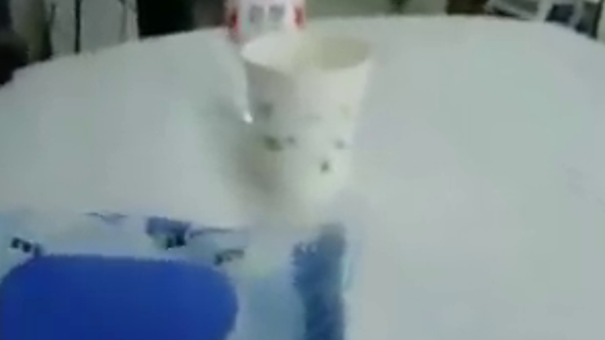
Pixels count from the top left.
- Across, is the pale paper cup at (306, 76) bigger than 90 millimetres? (Y/N)
= N.
- Measure longest side of the pale paper cup at (306, 76). Report lengths in mm. Number only.
= 104
- i need the depth for the blue lid at (97, 332)
Report lengths in mm. Number only.
= 145
